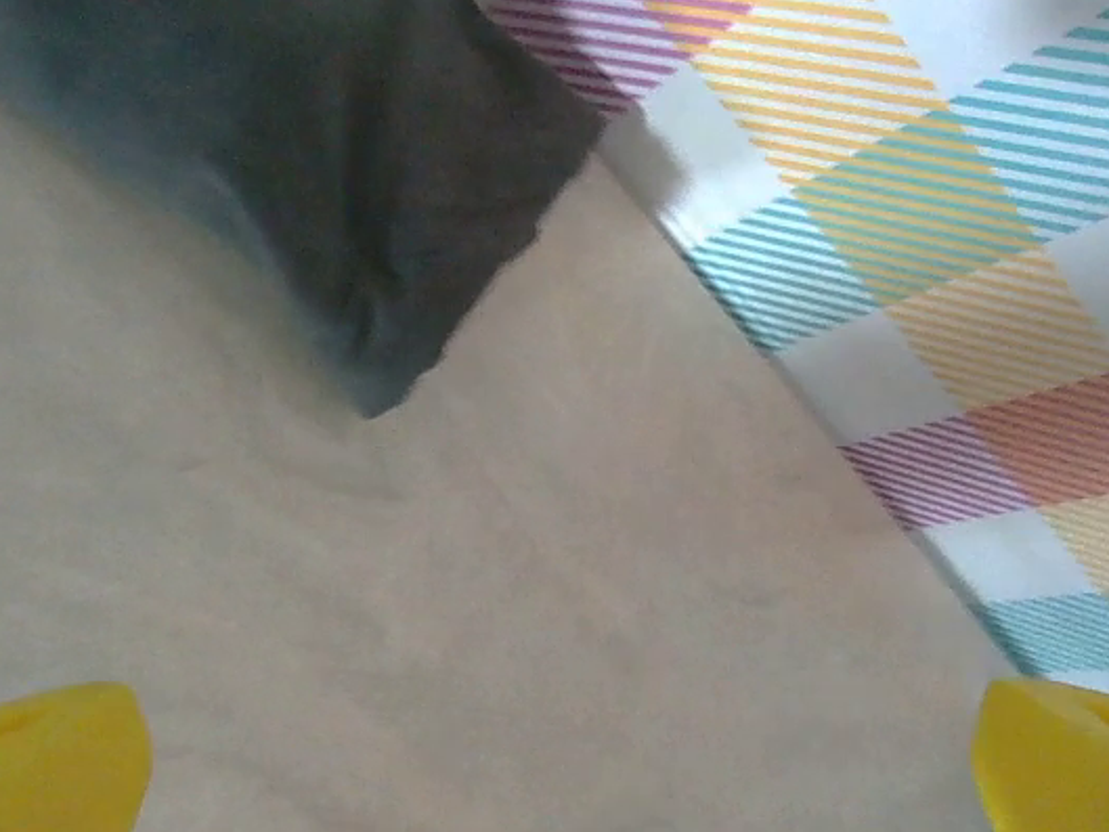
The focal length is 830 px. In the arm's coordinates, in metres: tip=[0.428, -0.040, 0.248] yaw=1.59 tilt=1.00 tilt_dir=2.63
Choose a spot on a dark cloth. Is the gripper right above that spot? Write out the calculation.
Dark cloth: pixel (315, 99)
Going straight down, the gripper lands at: (109, 723)
Error right in the image ≈ 0.022 m
Error up in the image ≈ 0.220 m
Image right, in the arm's axes = (cos(yaw), sin(yaw)) = (cos(1.59), sin(1.59)) = (-0.019, 1.000)
Image up, in the arm's axes = (-sin(yaw), cos(yaw)) = (-1.000, -0.019)
Move = error right * image right + error up * image up = 0.022 * (-0.019, 1.000) + 0.220 * (-1.000, -0.019) = (-0.220, 0.018) m
Target = tip + move = (0.428, -0.040) + (-0.220, 0.018) = (0.208, -0.022) m
Length of the move = sqrt((-0.220)^2 + 0.018^2) = 0.221 m
Lined up (within 0.02 m)? 0.221 >= 0.02, so no
